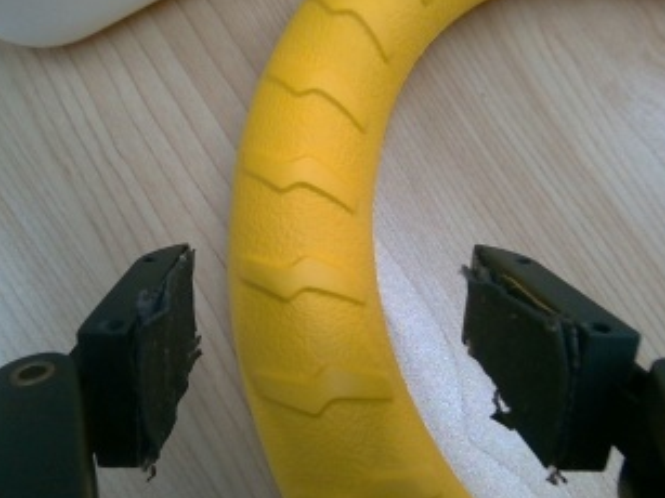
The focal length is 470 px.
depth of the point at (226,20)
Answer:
about 17.1 cm
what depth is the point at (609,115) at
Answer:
about 17.7 cm
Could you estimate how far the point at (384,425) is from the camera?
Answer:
about 10.8 cm
